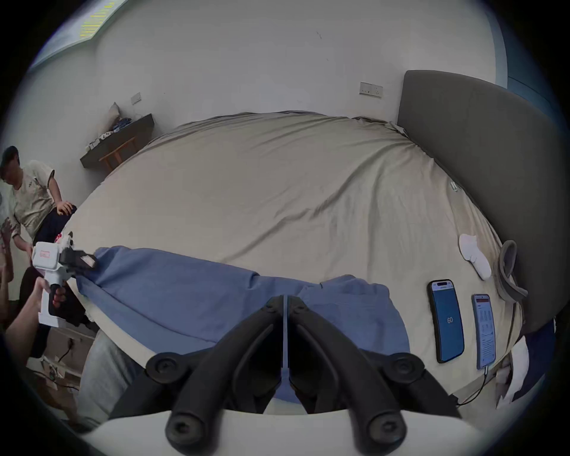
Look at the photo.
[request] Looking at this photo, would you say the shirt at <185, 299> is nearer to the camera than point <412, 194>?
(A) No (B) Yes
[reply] B
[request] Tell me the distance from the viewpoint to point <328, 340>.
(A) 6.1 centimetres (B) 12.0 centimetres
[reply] A
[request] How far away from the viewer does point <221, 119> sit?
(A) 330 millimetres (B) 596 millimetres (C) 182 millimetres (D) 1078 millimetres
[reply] D
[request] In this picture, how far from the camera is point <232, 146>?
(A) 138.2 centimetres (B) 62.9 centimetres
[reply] B
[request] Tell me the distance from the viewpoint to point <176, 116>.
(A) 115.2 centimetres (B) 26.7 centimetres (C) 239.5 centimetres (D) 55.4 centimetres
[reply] A
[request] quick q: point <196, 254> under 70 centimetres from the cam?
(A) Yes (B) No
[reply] A
